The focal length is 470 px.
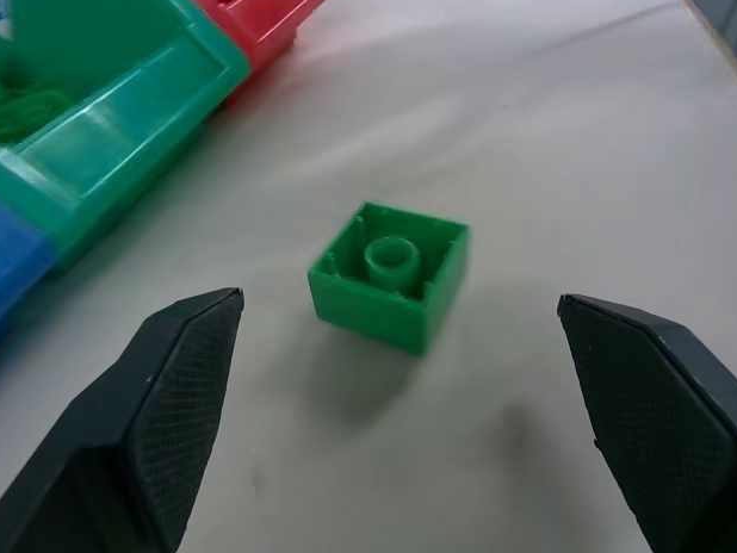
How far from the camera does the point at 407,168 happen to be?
0.188 m

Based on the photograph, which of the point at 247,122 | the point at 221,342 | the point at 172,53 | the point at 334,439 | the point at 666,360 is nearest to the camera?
the point at 666,360

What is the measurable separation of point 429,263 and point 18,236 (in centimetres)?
11.2

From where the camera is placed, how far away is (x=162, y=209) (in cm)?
19.1

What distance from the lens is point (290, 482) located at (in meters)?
0.105

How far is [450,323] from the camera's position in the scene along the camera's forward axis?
0.431 ft

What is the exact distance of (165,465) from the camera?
0.210ft

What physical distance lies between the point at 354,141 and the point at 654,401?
16.9cm

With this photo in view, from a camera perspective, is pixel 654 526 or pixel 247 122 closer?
pixel 654 526

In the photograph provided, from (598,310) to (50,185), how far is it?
148mm

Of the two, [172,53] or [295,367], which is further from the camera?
[172,53]

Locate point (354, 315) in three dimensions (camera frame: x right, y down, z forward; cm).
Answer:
(-0.4, 1.0, 12.4)

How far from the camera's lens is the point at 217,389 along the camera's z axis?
8.5 cm

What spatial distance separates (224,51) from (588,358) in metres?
0.187

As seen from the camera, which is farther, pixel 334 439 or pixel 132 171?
pixel 132 171

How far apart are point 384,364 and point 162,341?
67 mm

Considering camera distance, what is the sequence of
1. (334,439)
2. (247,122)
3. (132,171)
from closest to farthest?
(334,439) < (132,171) < (247,122)

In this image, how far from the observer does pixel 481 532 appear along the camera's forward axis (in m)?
0.091

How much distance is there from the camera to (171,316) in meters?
0.077

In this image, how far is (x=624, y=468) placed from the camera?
7.5 centimetres

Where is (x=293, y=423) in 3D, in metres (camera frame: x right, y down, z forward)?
(-0.019, 0.037, 0.116)

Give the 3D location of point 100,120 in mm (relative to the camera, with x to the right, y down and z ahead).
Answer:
(-90, -52, 155)

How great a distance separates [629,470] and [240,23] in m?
0.216
